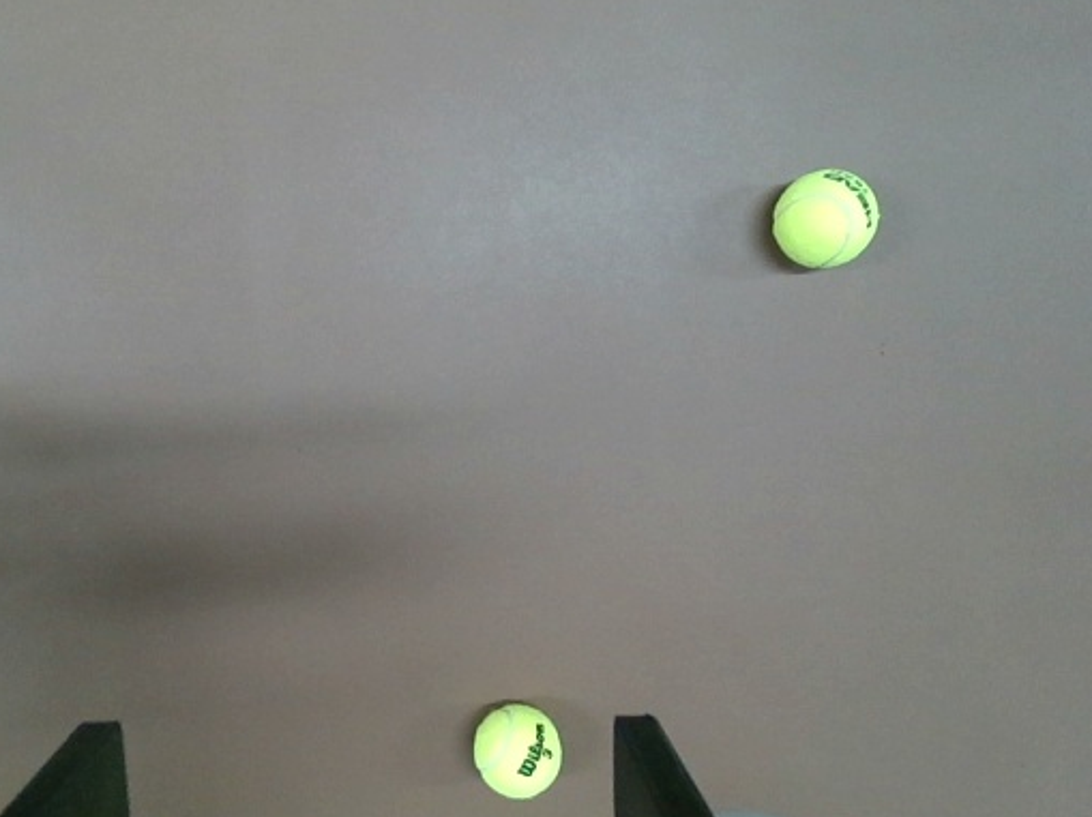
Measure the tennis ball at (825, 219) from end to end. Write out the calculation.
Actual size ≈ 6.4 cm
Edges: (825, 170), (825, 266)
Apparent size = 266 − 170 = 96 px
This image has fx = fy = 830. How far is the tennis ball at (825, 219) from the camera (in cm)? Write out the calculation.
Depth = focal length × actual size ÷ apparent size = 830 × 6.4 ÷ 96 = 55.3 cm
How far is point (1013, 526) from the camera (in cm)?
63.9
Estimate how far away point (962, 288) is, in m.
0.61
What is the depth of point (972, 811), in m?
0.68
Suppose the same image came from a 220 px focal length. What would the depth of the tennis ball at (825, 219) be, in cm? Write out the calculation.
Depth = focal length × actual size ÷ apparent size = 220 × 6.4 ÷ 96 = 14.7 cm
